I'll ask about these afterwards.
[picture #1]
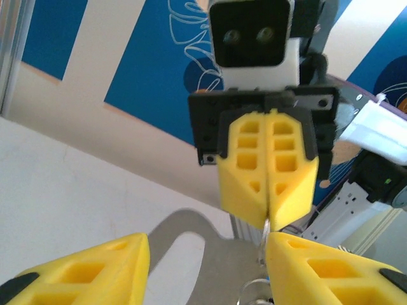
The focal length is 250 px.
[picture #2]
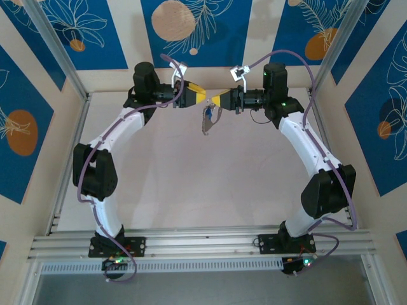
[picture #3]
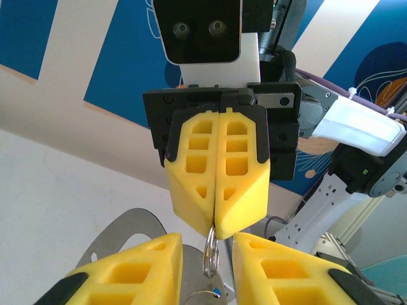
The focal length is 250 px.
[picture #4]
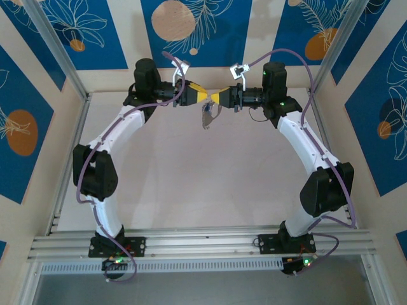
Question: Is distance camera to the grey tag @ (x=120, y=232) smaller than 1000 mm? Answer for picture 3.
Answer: yes

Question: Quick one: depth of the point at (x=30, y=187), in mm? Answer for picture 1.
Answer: 490

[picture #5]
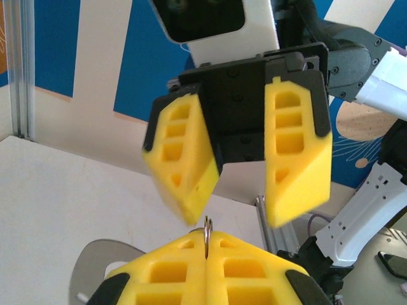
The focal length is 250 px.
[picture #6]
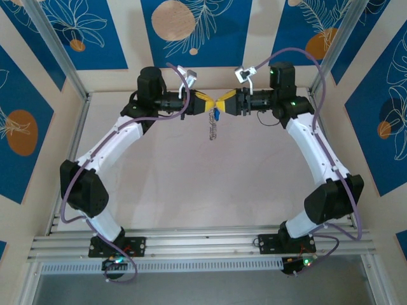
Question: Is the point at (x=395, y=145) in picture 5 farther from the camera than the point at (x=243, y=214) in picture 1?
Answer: yes

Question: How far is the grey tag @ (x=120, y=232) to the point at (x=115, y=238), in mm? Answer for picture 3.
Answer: 20

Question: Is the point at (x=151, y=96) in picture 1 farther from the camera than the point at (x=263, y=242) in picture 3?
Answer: yes

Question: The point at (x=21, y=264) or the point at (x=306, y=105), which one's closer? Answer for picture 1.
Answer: point at (x=306, y=105)

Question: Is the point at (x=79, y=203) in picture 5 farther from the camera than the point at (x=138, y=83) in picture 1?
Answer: no

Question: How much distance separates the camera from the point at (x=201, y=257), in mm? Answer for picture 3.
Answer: 585

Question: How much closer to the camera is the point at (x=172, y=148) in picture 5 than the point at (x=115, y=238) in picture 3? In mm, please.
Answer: 397

